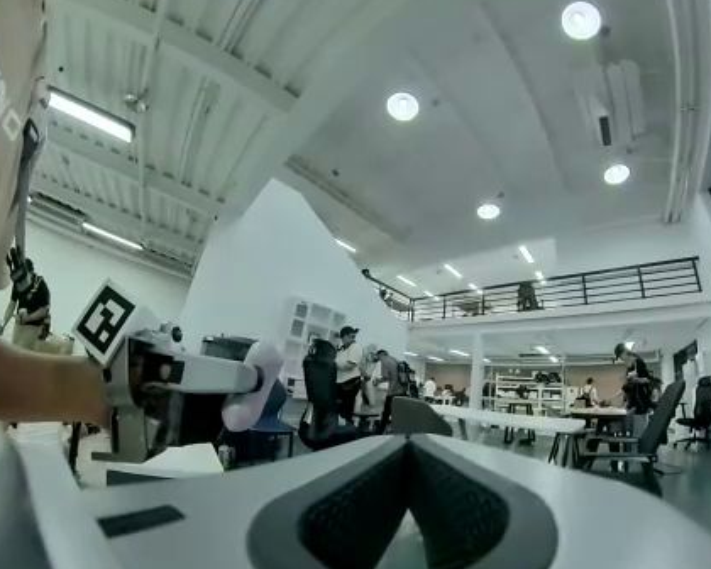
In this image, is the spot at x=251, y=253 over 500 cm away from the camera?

no

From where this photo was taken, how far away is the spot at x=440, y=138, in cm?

approximately 494.8 cm

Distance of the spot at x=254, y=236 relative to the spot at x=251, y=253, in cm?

approximately 25.3 cm

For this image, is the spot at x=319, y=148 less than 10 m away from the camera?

yes

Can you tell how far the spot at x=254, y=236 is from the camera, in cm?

approximately 357.6 cm

